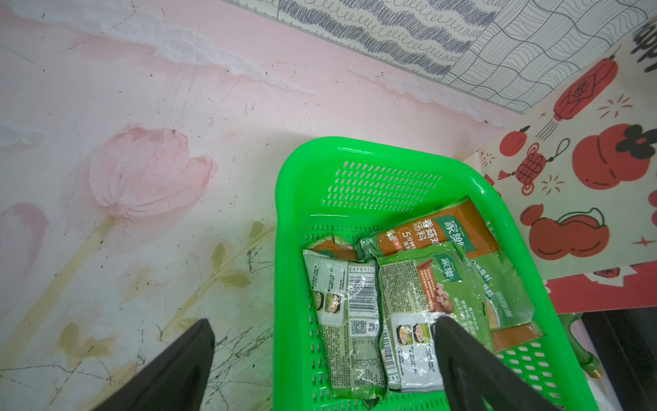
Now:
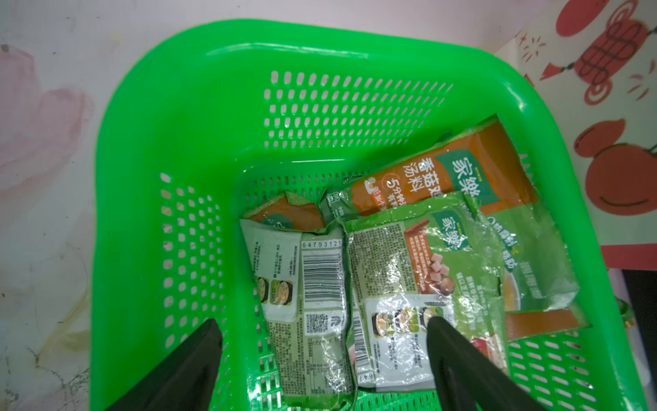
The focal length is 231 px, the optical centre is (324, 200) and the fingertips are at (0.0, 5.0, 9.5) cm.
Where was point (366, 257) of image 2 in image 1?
[391, 283]
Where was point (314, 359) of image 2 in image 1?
[357, 355]
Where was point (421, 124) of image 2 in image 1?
[422, 199]
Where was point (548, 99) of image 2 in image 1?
[501, 190]
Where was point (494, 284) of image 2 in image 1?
[480, 307]
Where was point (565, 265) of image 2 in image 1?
[523, 293]
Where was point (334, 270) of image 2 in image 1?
[370, 288]
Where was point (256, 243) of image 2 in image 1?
[315, 267]
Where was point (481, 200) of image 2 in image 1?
[465, 248]
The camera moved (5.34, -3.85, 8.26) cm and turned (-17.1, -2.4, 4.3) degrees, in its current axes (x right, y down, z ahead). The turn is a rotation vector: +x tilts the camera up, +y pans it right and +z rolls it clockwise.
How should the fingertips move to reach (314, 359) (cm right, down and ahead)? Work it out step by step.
Same point in image 1: (357, 355)
Lens distortion: small
Corrected for the turn = (357, 355) rotated by (17.1, 2.4, -4.3) degrees = (370, 268)
Disparity in y = 268 − 359 = -91 px
Pixels from centre = 268 − 200 = 68 px
Depth = (focal length × move down − pixels from centre × move ahead) / disparity = (231 × (-3.85) − 68 × 8.26) / (-91) = (-889.35 − 561.68) / (-91) = -1451.03 / (-91) = 15.9 cm
Right of the camera ≈ -0.7 cm
Down from the camera ≈ 10.3 cm
Offset = (right, down, depth) − fingertips = (-0.7, 10.3, 15.9) − (0.0, 5.0, 9.5) = (-0.7, 5.3, 6.4) cm
Would closing now pinch that exact spot? no
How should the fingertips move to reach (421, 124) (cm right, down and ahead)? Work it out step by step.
Same point in image 1: (422, 199)
Lens distortion: small
Corrected for the turn = (422, 199) rotated by (17.1, 2.4, -4.3) degrees = (436, 119)
Disparity in x = 436 − 421 = 15 px
Pixels from centre = 436 − 324 = 112 px
Depth = (focal length × move right − pixels from centre × move ahead) / disparity = (231 × 5.34 − 112 × 8.26) / 15 = (1233.54 − 925.12) / 15 = 308.42 / 15 = 20.6 cm
Right of the camera ≈ 8.7 cm
Down from the camera ≈ -6.3 cm
Offset = (right, down, depth) − fingertips = (8.7, -6.3, 20.6) − (0.0, 5.0, 9.5) = (8.7, -11.3, 11.1) cm
Would closing now pinch that exact spot? no
